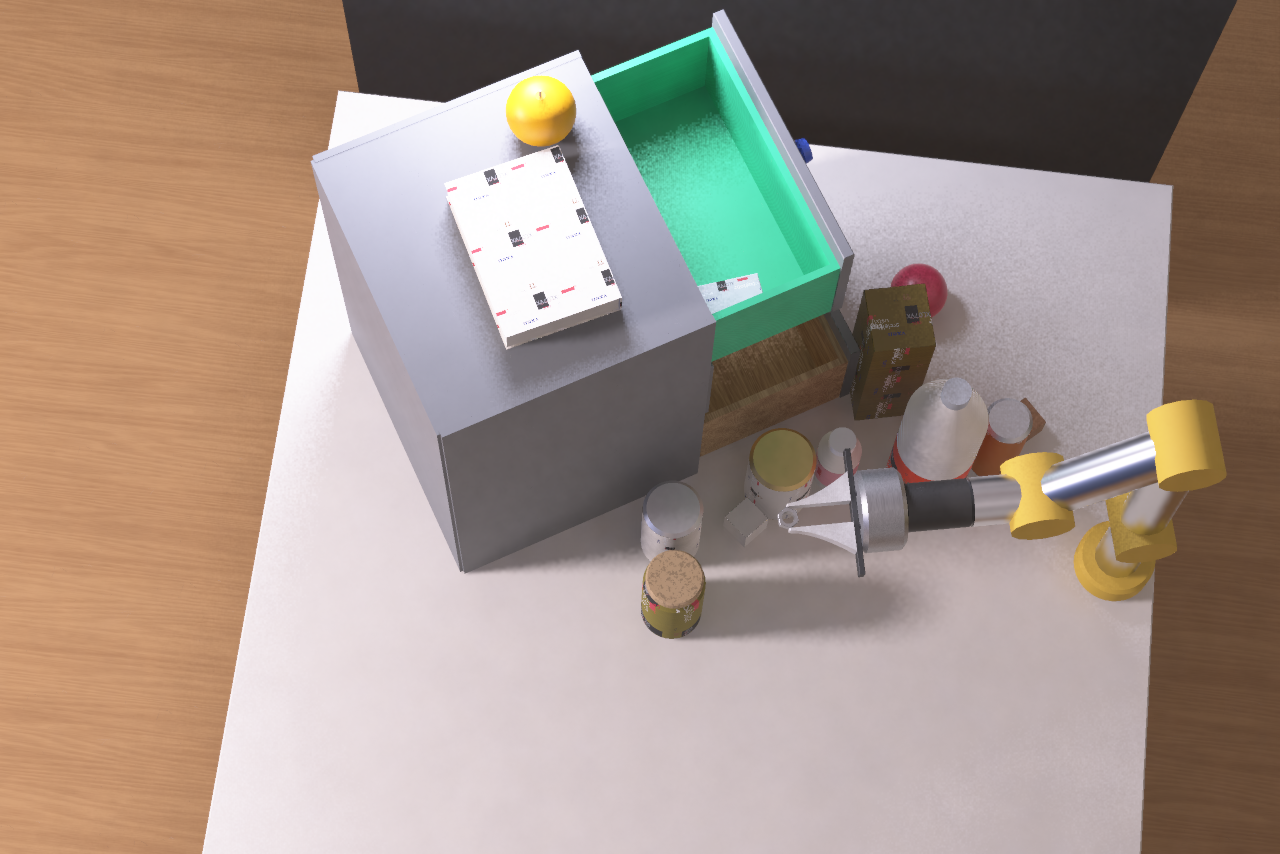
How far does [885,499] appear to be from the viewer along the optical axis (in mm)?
2484

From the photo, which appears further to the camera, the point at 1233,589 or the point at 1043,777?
the point at 1233,589

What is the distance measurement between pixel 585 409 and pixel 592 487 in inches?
9.92

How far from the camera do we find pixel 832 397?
9.377 ft

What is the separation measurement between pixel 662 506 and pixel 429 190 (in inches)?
18.16

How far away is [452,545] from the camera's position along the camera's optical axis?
274.6cm

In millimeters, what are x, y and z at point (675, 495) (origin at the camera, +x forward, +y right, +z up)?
(2703, 39, -74)

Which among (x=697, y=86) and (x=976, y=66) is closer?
(x=697, y=86)

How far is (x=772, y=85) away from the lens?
308.5 cm

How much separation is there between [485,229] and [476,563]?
50.3 cm

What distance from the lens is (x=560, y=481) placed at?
2649 mm

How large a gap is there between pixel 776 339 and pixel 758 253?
0.30 meters

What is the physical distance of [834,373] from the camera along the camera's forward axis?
2780 millimetres

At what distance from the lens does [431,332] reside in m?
2.41

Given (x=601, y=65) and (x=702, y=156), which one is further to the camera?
(x=601, y=65)

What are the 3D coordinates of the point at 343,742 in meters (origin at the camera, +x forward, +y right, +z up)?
(2.727, -0.325, -0.345)

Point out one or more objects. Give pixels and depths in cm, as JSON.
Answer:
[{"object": "bottle", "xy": [940, 432], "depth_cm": 258.6}, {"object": "can", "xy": [1003, 435], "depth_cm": 272.1}]

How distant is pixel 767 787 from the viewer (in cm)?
271.8
